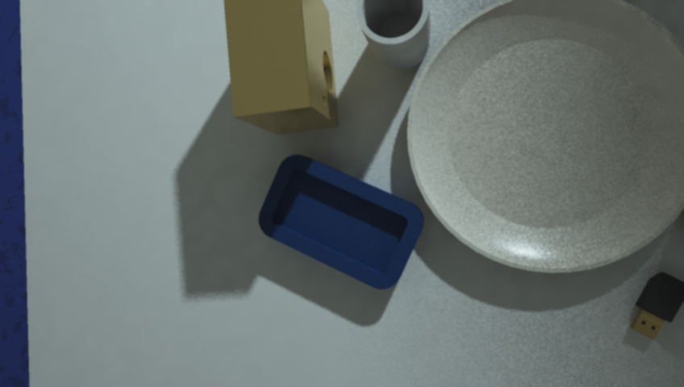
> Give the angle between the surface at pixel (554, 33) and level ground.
23°
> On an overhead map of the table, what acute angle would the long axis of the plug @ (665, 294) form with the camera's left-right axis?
63°
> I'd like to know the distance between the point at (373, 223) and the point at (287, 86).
10cm
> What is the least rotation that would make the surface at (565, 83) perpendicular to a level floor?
90°
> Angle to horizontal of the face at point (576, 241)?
26°
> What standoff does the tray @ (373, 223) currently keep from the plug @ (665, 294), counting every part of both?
12cm
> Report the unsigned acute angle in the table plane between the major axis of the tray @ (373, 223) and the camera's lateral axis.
24°
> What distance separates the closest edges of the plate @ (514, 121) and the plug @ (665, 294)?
2cm
